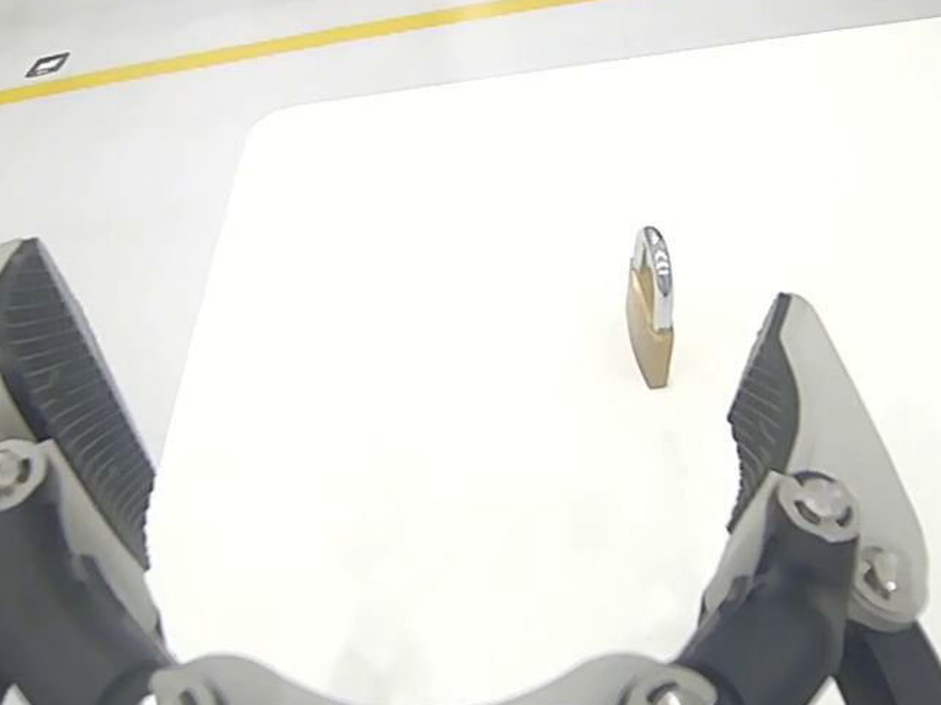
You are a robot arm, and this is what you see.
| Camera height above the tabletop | 25.2 cm |
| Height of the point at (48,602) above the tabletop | 18.3 cm |
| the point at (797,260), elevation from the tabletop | 0.0 cm |
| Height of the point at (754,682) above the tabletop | 16.9 cm |
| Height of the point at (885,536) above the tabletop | 15.8 cm |
